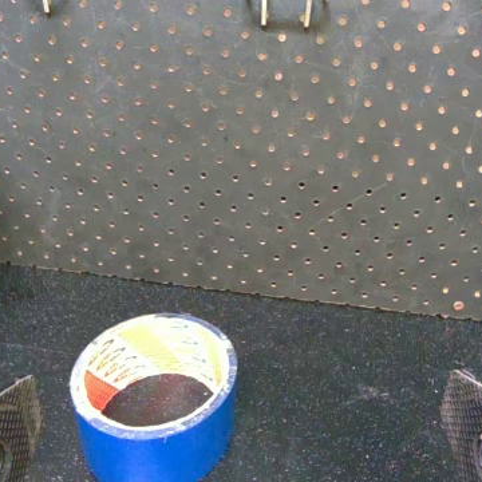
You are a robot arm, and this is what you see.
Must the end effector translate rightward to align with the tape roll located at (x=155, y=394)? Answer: No
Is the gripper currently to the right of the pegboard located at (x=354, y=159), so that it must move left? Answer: No
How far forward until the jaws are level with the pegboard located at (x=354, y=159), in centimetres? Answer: 24.2 centimetres
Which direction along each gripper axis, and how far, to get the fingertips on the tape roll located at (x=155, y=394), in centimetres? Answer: Left by 6.0 centimetres; down by 14.9 centimetres; forward by 13.3 centimetres
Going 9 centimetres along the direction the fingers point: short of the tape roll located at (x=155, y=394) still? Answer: Yes
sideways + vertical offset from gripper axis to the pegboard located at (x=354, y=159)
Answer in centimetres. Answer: Right by 7.7 centimetres; down by 2.4 centimetres
